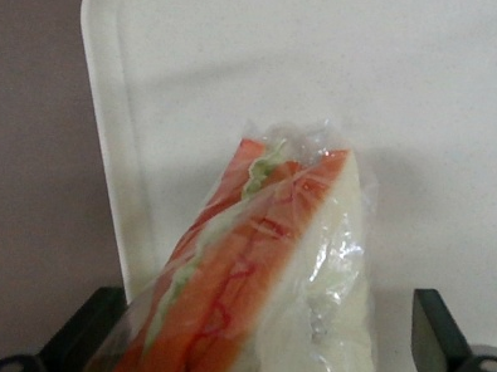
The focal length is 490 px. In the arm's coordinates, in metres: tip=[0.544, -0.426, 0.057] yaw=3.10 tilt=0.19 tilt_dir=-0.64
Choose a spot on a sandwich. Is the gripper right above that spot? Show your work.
Sandwich: at (269, 297)
Spot straight below the gripper: (272, 295)
Error right in the picture ≈ 0.005 m
Error up in the picture ≈ 0.008 m
Picture right, in the arm's axes = (cos(yaw), sin(yaw)) = (cos(3.10), sin(3.10)) = (-0.999, 0.042)
Picture up, in the arm's axes = (-sin(yaw), cos(yaw)) = (-0.042, -0.999)
Move = error right × picture right + error up × picture up = 0.005 × (-0.999, 0.042) + 0.008 × (-0.042, -0.999) = (-0.005, -0.008) m
Goal = tip + move = (0.544, -0.426) + (-0.005, -0.008) = (0.539, -0.434) m
Length of the move = √((-0.005)² + (-0.008)²) = 0.009 m
Lined up (within 0.02 m)? 0.009 < 0.02, so yes
